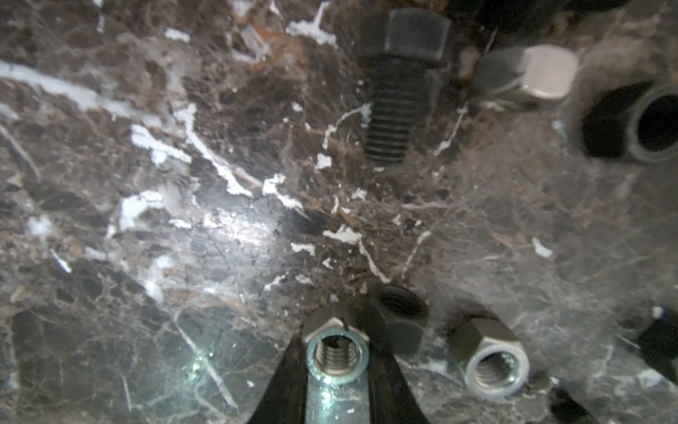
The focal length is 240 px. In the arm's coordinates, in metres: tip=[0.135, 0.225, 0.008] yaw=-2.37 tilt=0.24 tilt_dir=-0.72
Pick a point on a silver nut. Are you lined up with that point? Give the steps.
Silver nut: at (336, 358)
Spot straight below the gripper: (339, 346)
Error right in the image ~ -0.001 m
Error up in the image ~ 0.001 m
Image right, in the arm's axes = (cos(yaw), sin(yaw)) = (cos(-2.37), sin(-2.37)) = (-0.717, -0.697)
Image up, in the arm's axes = (-sin(yaw), cos(yaw)) = (0.697, -0.717)
Move = error right * image right + error up * image up = -0.001 * (-0.717, -0.697) + 0.001 * (0.697, -0.717) = (0.001, 0.000) m
Target = tip + move = (0.135, 0.225) + (0.001, 0.000) = (0.136, 0.225) m
Distance to move = sqrt(0.001**2 + 0.000**2) = 0.001 m
Lined up (within 0.02 m)? 0.001 < 0.02, so yes
